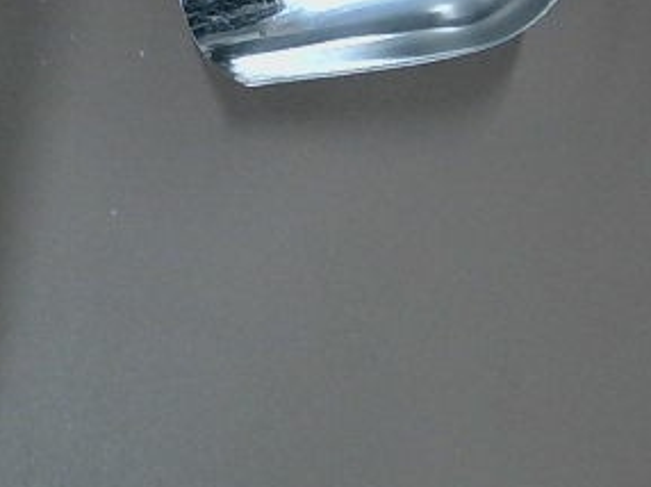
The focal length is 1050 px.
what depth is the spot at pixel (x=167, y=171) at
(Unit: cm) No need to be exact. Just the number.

40

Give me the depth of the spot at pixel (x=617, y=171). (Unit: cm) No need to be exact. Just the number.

43

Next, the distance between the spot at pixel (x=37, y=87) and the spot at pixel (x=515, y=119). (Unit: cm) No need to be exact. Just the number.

19

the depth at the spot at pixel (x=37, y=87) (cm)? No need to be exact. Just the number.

39

